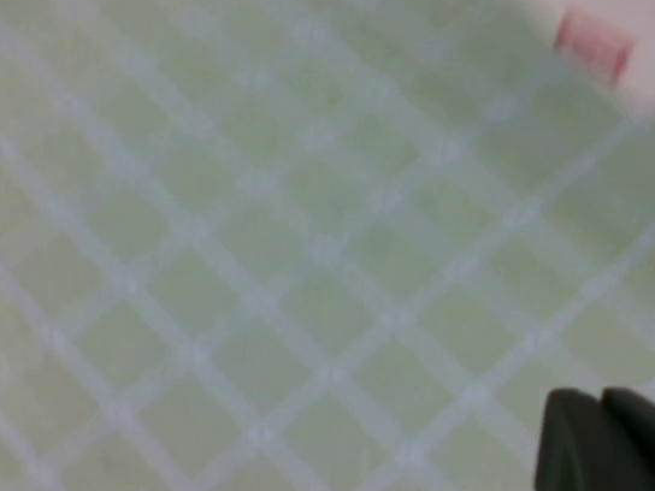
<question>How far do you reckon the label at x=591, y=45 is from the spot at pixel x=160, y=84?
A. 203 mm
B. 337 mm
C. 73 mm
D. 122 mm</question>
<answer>A.</answer>
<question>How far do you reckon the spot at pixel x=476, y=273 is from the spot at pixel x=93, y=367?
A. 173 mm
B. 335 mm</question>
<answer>A.</answer>
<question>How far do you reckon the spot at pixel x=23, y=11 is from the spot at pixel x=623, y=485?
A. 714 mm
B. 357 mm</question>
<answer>B.</answer>
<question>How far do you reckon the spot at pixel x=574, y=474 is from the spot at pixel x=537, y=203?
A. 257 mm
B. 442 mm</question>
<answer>A.</answer>
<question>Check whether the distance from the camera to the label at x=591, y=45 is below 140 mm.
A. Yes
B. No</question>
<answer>B.</answer>
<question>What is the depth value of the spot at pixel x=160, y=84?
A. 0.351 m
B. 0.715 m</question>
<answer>A.</answer>
